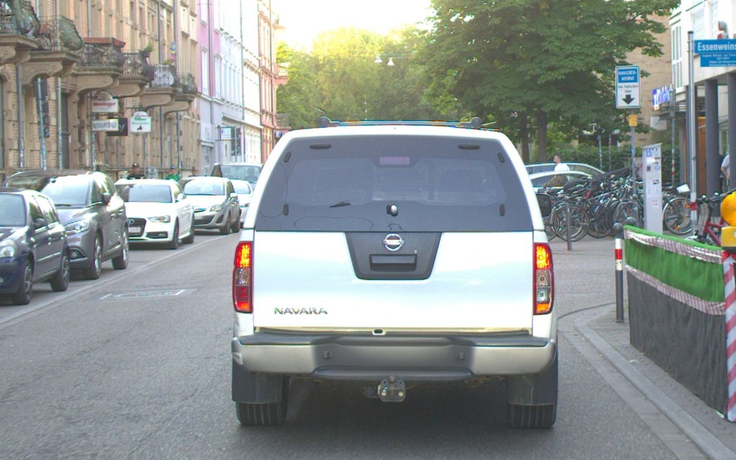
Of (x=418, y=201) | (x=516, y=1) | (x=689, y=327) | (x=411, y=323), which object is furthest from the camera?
(x=516, y=1)

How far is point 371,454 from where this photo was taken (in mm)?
10239

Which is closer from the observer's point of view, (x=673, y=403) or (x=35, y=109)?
(x=673, y=403)

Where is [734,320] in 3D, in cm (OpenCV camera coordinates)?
(226, 56, 1172)

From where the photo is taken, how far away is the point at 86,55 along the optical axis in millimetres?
46851

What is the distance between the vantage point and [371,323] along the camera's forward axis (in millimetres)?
9922

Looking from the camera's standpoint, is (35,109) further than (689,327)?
Yes

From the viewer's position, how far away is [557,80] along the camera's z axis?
52.5 metres

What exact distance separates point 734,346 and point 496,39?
138ft

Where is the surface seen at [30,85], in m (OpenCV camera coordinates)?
(-8.01, -3.42, 45.45)

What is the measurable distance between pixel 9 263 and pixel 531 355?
46.6 feet

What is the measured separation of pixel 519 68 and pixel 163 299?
106 ft

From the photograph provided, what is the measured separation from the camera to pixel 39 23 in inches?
1639

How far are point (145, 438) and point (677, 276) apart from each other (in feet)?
16.0

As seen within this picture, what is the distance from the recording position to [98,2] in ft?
183

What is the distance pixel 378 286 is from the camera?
32.7ft

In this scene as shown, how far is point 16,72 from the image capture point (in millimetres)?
44045

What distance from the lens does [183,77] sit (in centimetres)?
6807

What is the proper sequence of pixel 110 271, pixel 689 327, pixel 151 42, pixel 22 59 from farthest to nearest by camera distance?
pixel 151 42 → pixel 22 59 → pixel 110 271 → pixel 689 327

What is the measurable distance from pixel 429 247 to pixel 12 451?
2.56m

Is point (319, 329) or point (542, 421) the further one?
point (542, 421)

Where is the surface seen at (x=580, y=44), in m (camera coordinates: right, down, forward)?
(5.94, -5.14, 52.91)

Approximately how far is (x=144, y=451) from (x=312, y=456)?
94 centimetres
